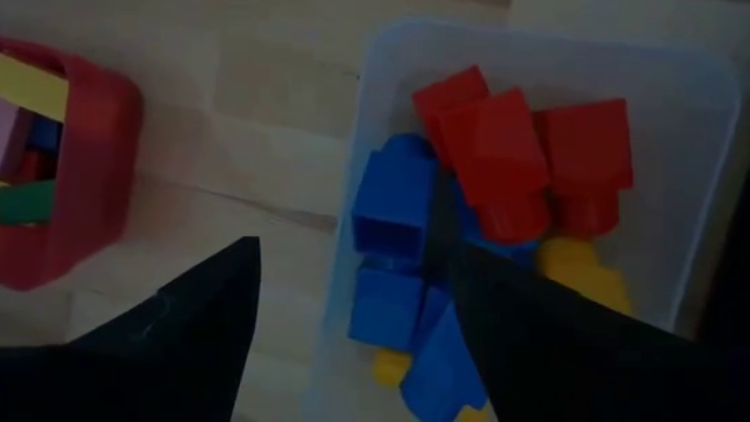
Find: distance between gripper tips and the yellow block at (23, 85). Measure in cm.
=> roughly 23.3cm
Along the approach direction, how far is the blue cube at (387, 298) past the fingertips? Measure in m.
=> roughly 0.081m
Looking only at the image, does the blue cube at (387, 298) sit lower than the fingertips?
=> yes
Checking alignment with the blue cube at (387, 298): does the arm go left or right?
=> right
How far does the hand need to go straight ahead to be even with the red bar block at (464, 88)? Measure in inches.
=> roughly 4.0in
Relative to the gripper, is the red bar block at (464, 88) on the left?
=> no
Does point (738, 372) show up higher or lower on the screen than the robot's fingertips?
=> lower
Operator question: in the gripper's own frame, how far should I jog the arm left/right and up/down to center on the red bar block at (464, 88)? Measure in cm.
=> right 5.4cm / up 2.4cm
